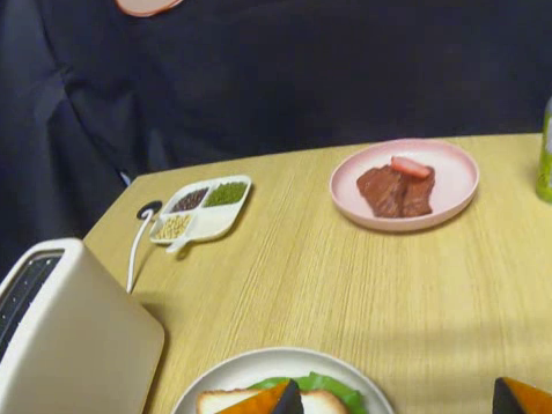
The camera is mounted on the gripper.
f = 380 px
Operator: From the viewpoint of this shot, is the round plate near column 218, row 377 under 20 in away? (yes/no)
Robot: yes
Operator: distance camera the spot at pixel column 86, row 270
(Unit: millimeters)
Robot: 303
